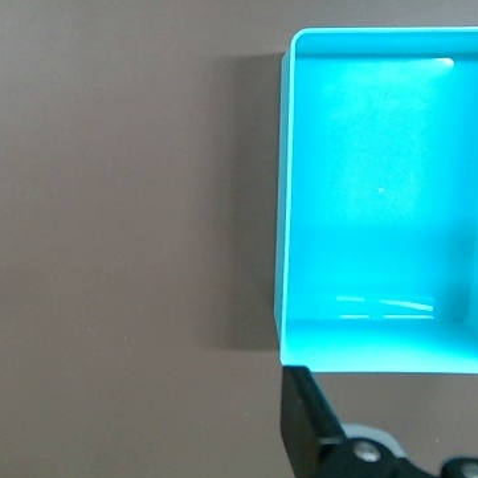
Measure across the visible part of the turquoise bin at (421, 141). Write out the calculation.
Actual size ≈ 32.1 cm
Opposite edges: (417, 372), (428, 27)
Size in the image = √((428 − 417)² + (372 − 27)²) = 345 px
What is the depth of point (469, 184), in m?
0.556
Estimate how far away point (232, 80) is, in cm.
55.0
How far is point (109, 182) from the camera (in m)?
0.572
